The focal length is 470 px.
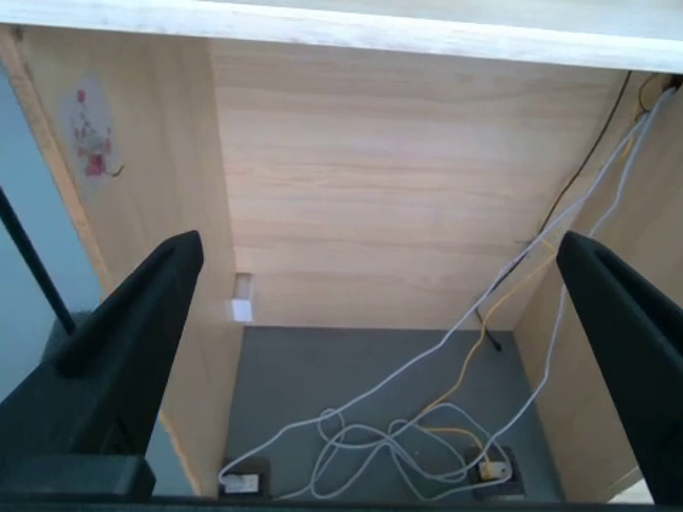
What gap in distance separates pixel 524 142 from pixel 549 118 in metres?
0.059

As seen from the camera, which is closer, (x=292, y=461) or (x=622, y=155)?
(x=622, y=155)

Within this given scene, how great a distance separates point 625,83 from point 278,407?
37.22 inches

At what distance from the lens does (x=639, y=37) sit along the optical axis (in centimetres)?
25.7

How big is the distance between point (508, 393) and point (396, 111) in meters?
0.752

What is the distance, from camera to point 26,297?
1.371 metres

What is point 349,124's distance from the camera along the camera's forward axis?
870mm

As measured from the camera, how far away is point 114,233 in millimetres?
426

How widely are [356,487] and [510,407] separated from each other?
422mm

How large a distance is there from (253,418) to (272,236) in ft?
1.362

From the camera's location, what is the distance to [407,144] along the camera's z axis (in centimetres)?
90.3

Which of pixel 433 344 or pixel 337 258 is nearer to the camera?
pixel 337 258

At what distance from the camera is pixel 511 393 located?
3.922ft

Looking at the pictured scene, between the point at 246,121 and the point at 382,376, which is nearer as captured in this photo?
the point at 246,121

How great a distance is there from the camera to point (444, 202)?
1002 mm

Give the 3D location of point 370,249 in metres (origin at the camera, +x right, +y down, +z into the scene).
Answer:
(0.070, -0.012, 1.089)

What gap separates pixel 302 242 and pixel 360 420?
433mm

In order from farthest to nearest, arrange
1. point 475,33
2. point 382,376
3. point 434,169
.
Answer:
point 382,376 → point 434,169 → point 475,33

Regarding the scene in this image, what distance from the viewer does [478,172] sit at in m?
0.950

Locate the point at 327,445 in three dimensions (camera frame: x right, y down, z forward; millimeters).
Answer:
(-26, 424, 1079)

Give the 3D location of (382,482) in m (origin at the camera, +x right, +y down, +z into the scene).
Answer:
(0.091, 0.490, 1.042)

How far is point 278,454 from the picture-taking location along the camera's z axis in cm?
105.9

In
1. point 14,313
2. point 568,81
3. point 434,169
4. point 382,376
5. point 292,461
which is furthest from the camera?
point 14,313
